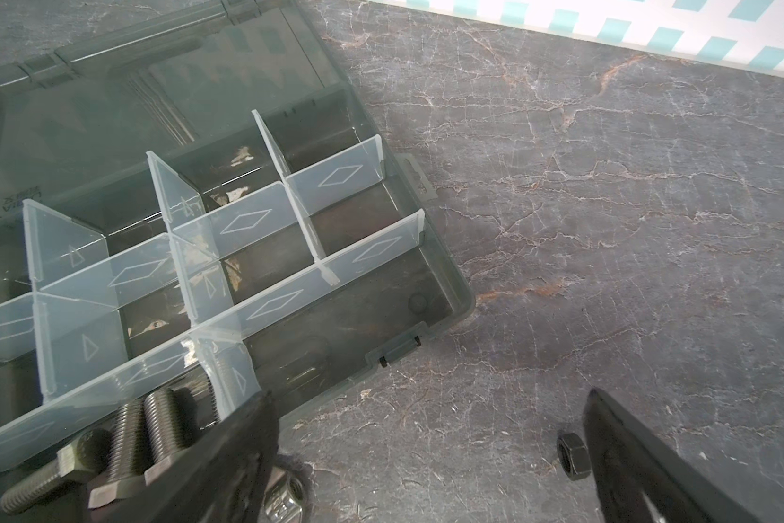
Prompt: Looking from the camera, on which side of the screw @ (77, 465) would you find the black nut @ (572, 448), right or left?
(1) right (2) left
Response: (1)

Prompt: To guide a person at the camera from the screw @ (77, 465) to the black nut @ (572, 448), do I say go right or left?
(1) left (2) right
Response: (2)

